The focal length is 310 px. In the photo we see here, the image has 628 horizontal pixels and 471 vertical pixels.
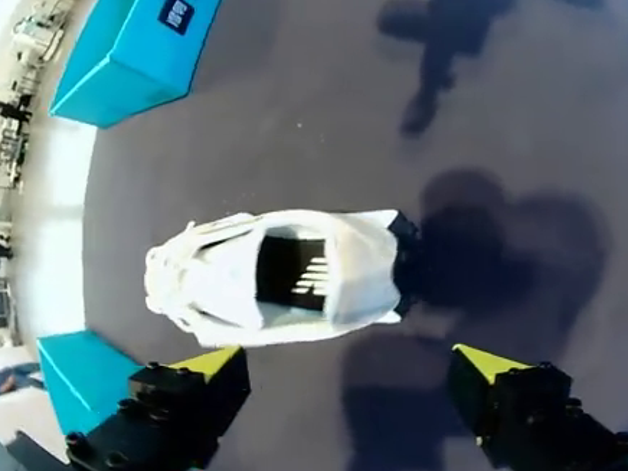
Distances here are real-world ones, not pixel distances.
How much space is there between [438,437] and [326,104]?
34.3cm

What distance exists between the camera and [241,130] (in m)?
0.327

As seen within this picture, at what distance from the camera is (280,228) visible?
214mm

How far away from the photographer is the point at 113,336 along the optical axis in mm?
448

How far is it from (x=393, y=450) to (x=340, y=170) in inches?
11.01

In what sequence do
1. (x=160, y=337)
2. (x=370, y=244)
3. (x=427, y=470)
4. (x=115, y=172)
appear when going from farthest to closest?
(x=115, y=172), (x=160, y=337), (x=427, y=470), (x=370, y=244)

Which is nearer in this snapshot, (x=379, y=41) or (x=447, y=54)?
(x=447, y=54)

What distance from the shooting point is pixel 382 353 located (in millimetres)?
251

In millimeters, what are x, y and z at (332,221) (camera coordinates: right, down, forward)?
(11, -9, 184)

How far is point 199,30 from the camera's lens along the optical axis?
0.360 metres

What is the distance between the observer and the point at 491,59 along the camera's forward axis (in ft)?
0.704

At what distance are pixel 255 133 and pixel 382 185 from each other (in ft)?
0.505

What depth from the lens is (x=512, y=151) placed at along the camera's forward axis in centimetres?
20.9

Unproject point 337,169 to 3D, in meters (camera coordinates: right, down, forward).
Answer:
(0.021, -0.061, 0.276)

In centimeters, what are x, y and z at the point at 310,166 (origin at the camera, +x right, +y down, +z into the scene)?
(-0.4, -6.6, 28.7)

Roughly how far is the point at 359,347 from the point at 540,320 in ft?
0.536

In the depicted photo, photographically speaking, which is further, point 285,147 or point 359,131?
point 285,147

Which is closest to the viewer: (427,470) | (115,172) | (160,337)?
(427,470)

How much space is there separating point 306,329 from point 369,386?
11.4 cm

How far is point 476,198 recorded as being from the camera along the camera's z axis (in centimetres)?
22.3

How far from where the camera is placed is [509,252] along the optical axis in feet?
0.689

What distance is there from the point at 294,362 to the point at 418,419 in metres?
0.134

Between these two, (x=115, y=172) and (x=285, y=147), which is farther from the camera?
(x=115, y=172)
